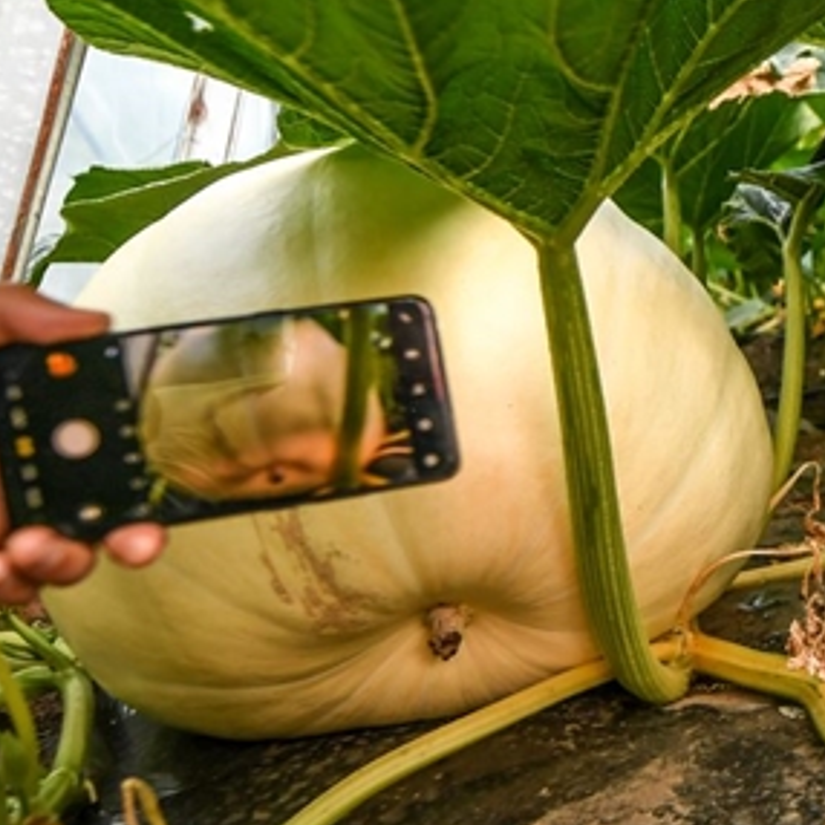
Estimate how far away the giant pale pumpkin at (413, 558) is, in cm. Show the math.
Opposite edges: (45, 594), (715, 594)
Actual size ≈ 33.3 cm
Size in the image = 715 − 45 = 670 px
Focal length ≈ 1200 px
Depth = focal length × actual size / size in the image = 1200 × 33.3 / 670 = 59.6 cm
